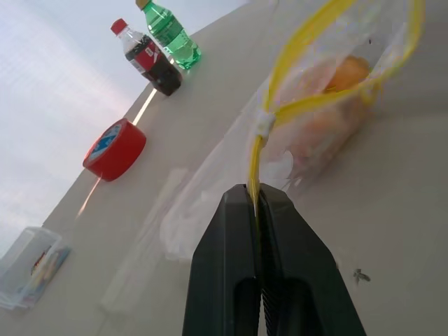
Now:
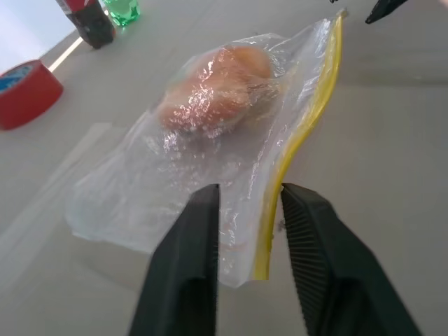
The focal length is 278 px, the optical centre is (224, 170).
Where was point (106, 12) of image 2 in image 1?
[172, 61]
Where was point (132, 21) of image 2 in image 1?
[195, 62]
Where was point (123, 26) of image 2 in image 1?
[188, 69]
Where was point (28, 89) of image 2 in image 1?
[121, 144]
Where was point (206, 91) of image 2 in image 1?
hidden
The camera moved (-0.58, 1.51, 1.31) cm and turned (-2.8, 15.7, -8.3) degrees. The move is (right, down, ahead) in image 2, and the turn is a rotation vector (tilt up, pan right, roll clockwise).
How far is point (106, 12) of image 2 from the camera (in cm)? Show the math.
Match in image 1: (172, 61)
Lens distortion: small
Corrected for the turn = (172, 61) rotated by (2.8, -15.7, 8.3) degrees = (105, 21)
Disparity in y = 21 − 12 = 9 px, too small to triangulate
Depth by eye ≈ 49.4 cm
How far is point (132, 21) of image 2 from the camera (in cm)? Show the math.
Match in image 1: (195, 62)
Lens distortion: small
Corrected for the turn = (195, 62) rotated by (2.8, -15.7, 8.3) degrees = (131, 30)
Disparity in y = 30 − 21 = 9 px, too small to triangulate
Depth by eye ≈ 51.0 cm
